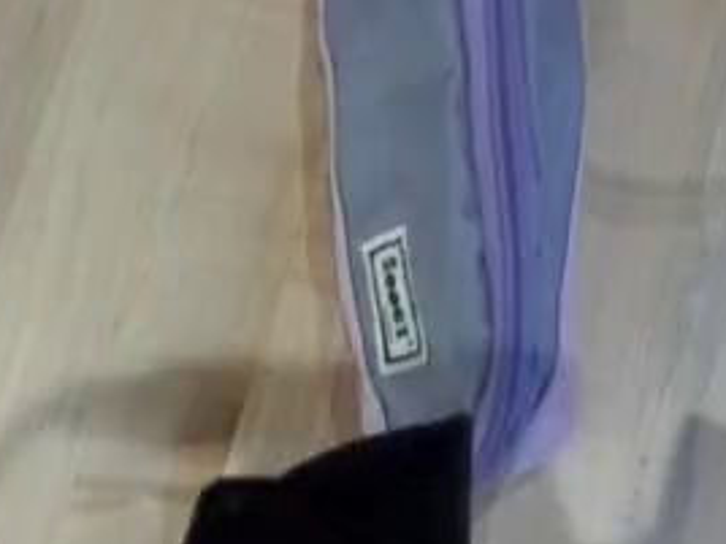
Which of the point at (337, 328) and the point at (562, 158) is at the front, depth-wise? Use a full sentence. Of the point at (337, 328) and the point at (562, 158), the shallower in depth is the point at (562, 158).
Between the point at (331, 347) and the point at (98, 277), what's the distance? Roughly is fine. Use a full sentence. The Euclidean distance from the point at (331, 347) to the point at (98, 277) measures 8 cm.
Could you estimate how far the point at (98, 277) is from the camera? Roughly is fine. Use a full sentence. The point at (98, 277) is at a depth of 34 cm.
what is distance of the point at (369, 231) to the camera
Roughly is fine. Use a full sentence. The estimated depth of the point at (369, 231) from the camera is 30 cm.
